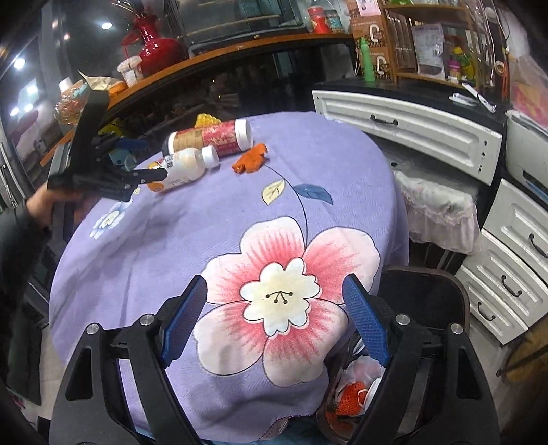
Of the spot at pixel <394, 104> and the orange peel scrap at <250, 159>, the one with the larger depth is the spot at pixel <394, 104>.
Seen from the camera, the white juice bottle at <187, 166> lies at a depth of 33 centimeters.
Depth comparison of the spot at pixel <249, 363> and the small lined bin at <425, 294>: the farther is the small lined bin at <425, 294>.
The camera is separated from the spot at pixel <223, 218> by 25 centimeters.
